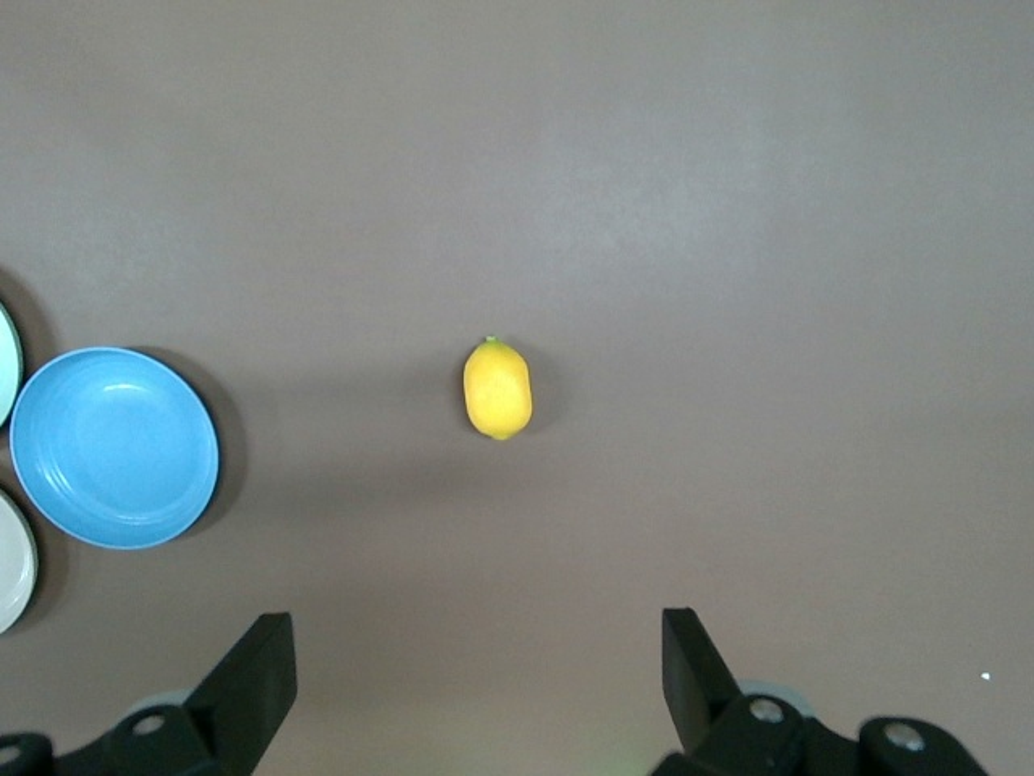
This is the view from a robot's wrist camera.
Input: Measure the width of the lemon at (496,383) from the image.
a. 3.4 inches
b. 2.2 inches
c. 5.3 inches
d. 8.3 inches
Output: b. 2.2 inches
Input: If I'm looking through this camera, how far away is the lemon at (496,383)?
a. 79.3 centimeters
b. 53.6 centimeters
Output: b. 53.6 centimeters
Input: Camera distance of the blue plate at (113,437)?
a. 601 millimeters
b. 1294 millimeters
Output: a. 601 millimeters
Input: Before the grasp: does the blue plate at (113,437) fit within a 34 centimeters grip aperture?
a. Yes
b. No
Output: a. Yes
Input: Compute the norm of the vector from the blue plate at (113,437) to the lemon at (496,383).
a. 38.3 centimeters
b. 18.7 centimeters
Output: a. 38.3 centimeters
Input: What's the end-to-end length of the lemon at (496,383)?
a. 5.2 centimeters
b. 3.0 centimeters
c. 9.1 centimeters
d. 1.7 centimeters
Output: c. 9.1 centimeters
